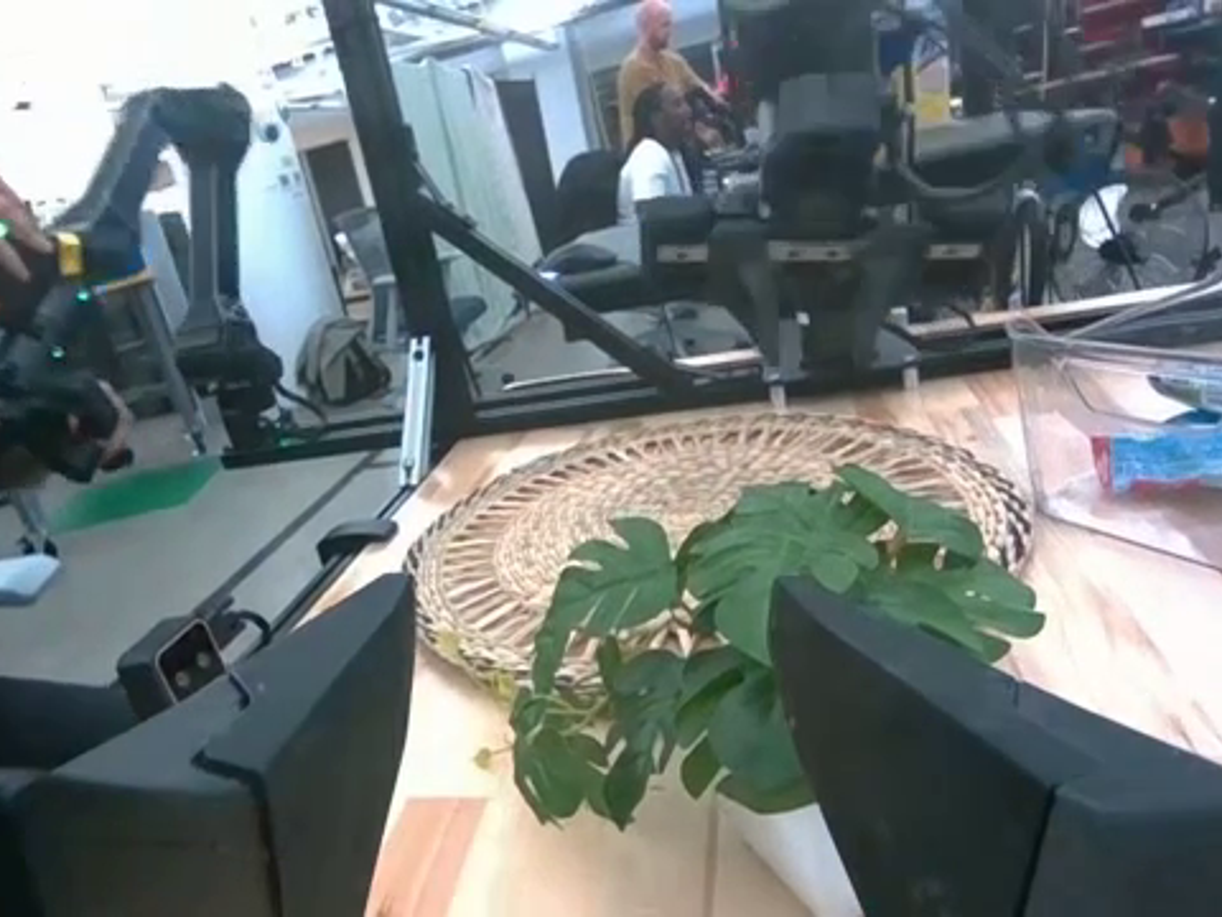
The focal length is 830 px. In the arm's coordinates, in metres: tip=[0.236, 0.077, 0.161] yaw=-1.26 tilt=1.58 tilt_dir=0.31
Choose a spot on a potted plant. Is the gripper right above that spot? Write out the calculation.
Potted plant: pixel (889, 548)
Where the gripper would land: below the picture
Error right in the picture ≈ 0.084 m
Error up in the picture ≈ 0.115 m
Picture right, in the arm's axes = (cos(yaw), sin(yaw)) = (cos(-1.26), sin(-1.26)) = (0.306, -0.952)
Picture up, in the arm's axes = (-sin(yaw), cos(yaw)) = (0.952, 0.306)
Move = error right × picture right + error up × picture up = 0.084 × (0.306, -0.952) + 0.115 × (0.952, 0.306) = (0.135, -0.045) m
New position = tip + move = (0.236, 0.077) + (0.135, -0.045) = (0.371, 0.032) m
Distance to move = √(0.135² + (-0.045)²) = 0.142 m
Lined up (within 0.02 m)? 0.142 ≥ 0.02, so no
